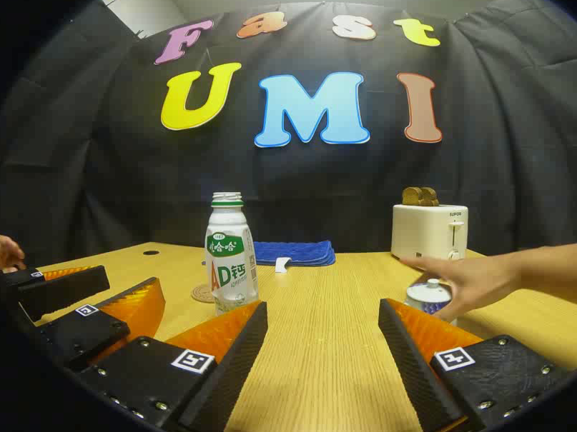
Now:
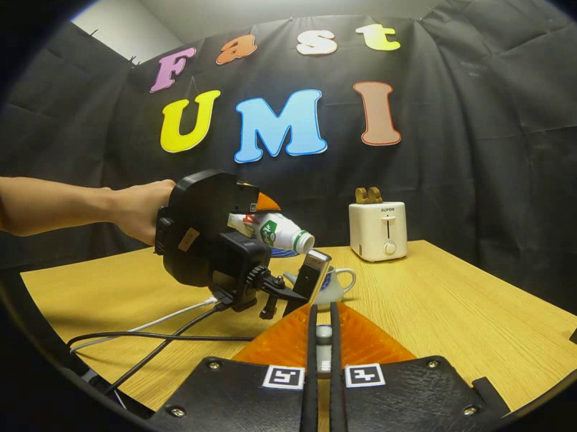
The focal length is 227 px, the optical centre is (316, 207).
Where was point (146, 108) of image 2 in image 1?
[148, 81]
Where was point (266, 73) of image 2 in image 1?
[297, 50]
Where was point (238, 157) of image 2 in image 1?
[259, 140]
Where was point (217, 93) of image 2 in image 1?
[237, 65]
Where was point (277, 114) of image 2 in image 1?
[310, 95]
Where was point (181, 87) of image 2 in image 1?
[193, 59]
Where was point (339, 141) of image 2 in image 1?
[379, 132]
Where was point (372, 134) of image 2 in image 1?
[415, 129]
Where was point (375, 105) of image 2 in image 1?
[418, 98]
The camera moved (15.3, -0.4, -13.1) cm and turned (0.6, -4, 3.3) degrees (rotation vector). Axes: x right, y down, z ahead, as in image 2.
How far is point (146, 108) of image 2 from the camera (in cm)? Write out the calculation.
Match in image 1: (148, 81)
Lens distortion: too large to triangulate
Depth: about 80.4 cm
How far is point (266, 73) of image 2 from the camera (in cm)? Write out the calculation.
Match in image 1: (297, 50)
Lens distortion: too large to triangulate
Depth: about 80.9 cm
